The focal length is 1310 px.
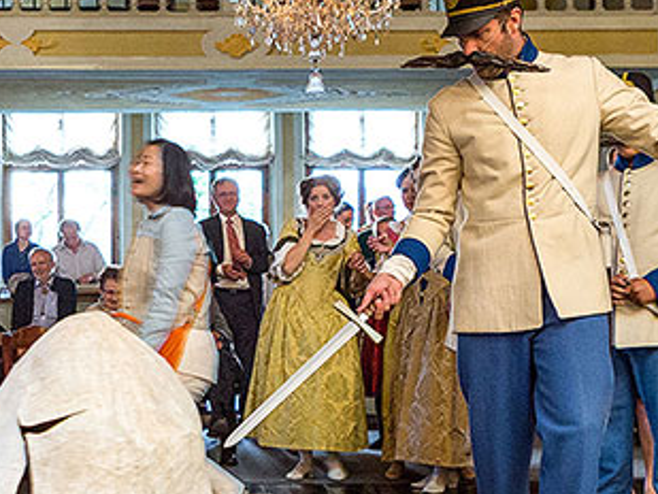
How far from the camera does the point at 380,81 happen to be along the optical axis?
9.75 metres

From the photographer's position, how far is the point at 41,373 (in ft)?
7.03

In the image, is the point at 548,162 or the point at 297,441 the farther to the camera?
the point at 297,441

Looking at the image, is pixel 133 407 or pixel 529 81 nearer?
pixel 133 407

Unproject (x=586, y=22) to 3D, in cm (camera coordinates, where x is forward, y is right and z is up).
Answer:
(925, 182, 158)

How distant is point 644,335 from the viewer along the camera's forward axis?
3.84 metres

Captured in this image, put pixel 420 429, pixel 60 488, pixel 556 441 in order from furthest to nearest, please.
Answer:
pixel 420 429 → pixel 556 441 → pixel 60 488

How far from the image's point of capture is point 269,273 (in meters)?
6.09

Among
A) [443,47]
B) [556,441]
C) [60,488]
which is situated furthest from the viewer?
[443,47]

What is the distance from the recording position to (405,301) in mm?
5697

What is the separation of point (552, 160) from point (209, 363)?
1159mm

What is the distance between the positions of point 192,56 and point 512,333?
265 inches

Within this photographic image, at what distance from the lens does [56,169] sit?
1255cm

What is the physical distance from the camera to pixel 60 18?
927cm

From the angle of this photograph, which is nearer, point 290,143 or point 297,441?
point 297,441

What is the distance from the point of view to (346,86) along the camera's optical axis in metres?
9.89

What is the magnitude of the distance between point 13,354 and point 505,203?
418 centimetres

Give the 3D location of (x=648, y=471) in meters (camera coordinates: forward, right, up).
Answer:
(4.99, 1.25, -0.87)

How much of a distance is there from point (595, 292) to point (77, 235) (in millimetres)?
8725

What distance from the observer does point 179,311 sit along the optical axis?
356 centimetres

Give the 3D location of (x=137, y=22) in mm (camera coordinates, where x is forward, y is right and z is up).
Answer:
(9280, -1322, 1552)

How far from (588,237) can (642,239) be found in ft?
4.05

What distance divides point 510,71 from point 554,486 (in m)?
0.90
